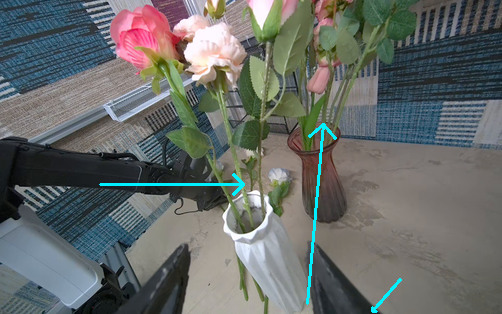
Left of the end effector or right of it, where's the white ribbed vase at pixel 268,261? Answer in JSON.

{"value": "right"}

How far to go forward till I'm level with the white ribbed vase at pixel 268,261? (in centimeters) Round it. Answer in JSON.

{"value_cm": 9}

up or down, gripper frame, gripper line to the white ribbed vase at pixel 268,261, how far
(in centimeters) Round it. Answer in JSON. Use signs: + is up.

{"up_cm": -13}

